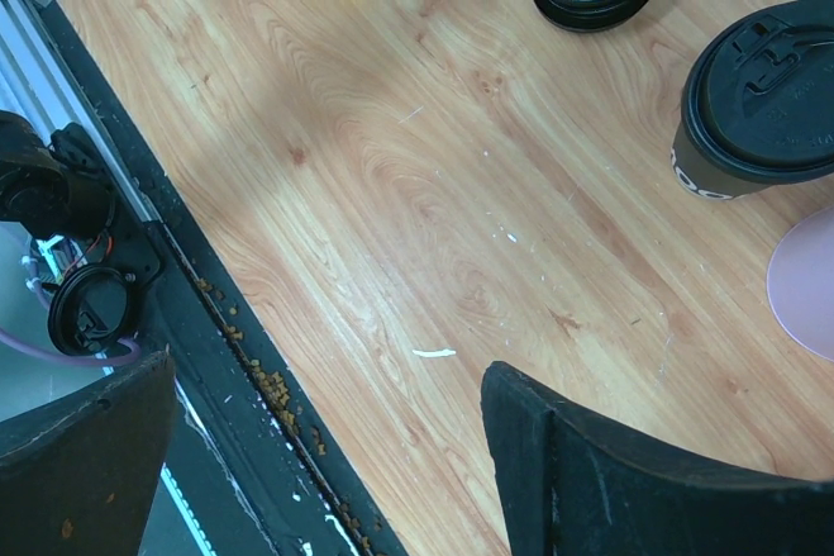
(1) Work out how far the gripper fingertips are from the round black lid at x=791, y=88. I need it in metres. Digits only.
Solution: 0.279
